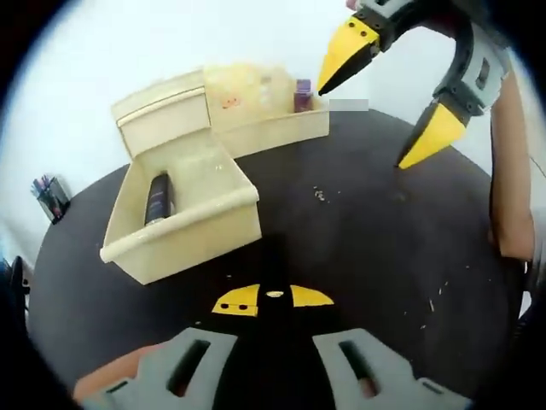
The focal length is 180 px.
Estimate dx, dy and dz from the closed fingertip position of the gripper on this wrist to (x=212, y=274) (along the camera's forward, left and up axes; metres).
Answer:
(0.006, 0.049, -0.005)

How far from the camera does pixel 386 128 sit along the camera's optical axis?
0.381 m

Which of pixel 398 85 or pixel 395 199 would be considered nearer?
pixel 395 199

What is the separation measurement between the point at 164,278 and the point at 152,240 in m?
0.051

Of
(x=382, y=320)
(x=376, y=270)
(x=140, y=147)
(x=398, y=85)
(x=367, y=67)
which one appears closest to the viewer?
(x=382, y=320)

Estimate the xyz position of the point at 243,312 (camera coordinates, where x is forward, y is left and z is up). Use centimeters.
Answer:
(7.2, 1.5, -5.0)

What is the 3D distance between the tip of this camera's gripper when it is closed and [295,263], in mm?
21

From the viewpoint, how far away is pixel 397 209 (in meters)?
0.168

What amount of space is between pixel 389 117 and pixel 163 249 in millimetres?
682

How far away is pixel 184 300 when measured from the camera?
0.368 ft

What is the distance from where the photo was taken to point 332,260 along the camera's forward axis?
134 millimetres

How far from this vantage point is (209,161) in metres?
0.255

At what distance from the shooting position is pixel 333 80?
82 millimetres

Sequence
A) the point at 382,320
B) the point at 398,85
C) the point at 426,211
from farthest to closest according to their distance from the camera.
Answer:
the point at 398,85 → the point at 426,211 → the point at 382,320

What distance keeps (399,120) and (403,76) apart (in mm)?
167

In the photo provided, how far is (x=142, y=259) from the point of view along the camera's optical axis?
0.339 ft

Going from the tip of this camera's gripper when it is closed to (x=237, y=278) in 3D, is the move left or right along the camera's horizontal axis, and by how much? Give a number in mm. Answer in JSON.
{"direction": "left", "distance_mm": 27}

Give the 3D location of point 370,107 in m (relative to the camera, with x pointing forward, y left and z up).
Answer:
(0.562, -0.366, 0.381)

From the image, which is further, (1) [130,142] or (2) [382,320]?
(1) [130,142]

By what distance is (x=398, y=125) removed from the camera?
0.416 m

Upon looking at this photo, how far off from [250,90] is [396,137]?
342 millimetres

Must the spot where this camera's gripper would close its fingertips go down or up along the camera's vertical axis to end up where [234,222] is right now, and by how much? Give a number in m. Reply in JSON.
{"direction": "up", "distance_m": 0.038}

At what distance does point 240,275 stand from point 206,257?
3.3 cm

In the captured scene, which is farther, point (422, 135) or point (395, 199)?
point (395, 199)

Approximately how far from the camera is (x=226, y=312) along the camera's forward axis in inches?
2.78

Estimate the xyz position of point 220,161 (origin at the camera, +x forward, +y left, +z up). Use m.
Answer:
(0.259, 0.085, 0.065)

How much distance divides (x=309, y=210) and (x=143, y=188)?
0.679 feet
